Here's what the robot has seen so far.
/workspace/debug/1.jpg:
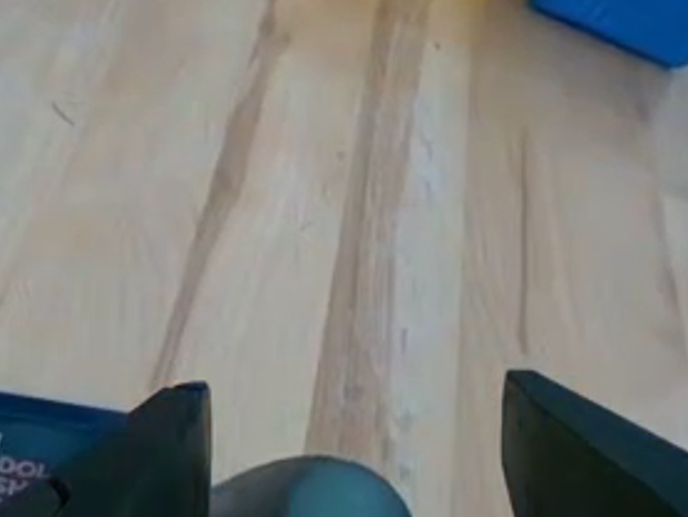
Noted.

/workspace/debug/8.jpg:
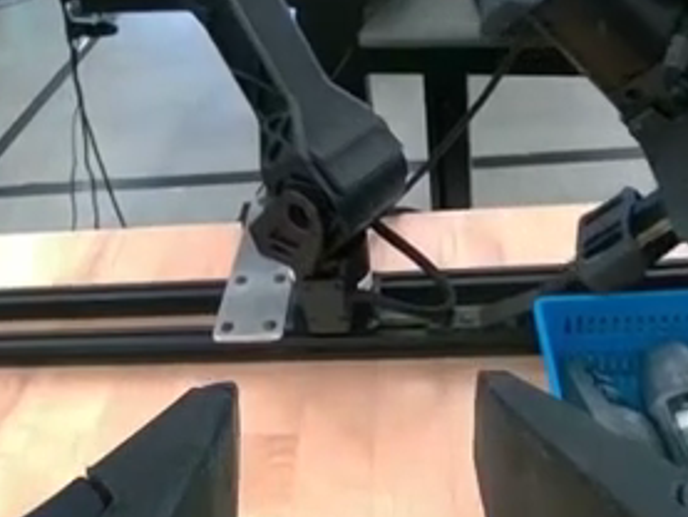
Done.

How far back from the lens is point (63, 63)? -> About 350.3 centimetres.
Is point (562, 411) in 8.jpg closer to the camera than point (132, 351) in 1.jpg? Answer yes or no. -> Yes.
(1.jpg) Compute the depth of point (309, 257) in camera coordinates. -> About 27.8 centimetres.
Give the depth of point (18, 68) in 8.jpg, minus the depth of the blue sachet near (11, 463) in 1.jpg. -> 335.1 centimetres.
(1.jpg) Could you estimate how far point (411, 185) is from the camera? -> About 32.0 centimetres.
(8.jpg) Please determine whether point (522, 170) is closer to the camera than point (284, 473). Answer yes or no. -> No.
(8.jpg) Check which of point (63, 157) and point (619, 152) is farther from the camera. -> Point (63, 157).
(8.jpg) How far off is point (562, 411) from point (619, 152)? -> About 237.4 centimetres.
